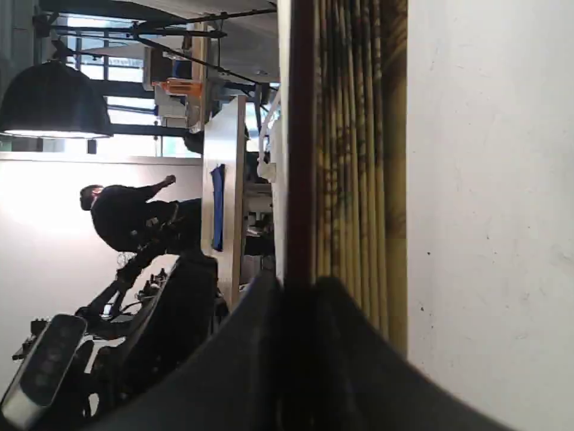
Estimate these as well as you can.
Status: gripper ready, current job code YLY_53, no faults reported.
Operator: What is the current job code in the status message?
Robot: YLY_53
Operator: Camera-to-pixel [435, 359] range? Round it.
Robot: about 45 cm
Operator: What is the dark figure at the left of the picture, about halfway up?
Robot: It is a person dressed in dark clothes.
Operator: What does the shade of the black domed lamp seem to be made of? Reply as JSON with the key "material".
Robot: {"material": "metal"}
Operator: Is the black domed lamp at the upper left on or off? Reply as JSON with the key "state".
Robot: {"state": "on"}
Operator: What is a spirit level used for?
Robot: It is used to check whether a surface is level or upright.
